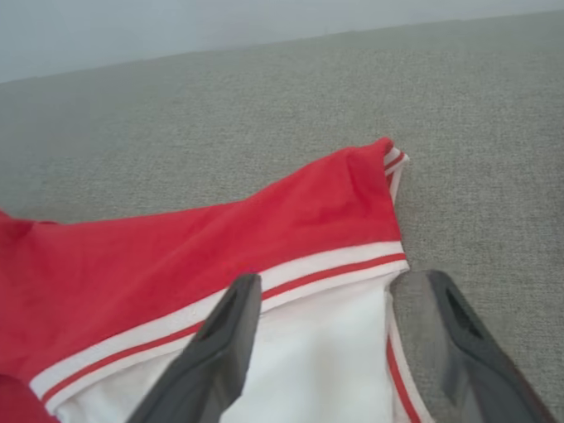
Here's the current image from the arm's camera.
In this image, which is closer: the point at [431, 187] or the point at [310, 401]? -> The point at [310, 401]
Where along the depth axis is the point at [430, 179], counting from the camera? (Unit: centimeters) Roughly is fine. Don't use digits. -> Twenty centimetres
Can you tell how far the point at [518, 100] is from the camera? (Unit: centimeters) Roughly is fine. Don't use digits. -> Twenty-two centimetres
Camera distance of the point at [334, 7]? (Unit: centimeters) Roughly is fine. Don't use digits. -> Forty-five centimetres
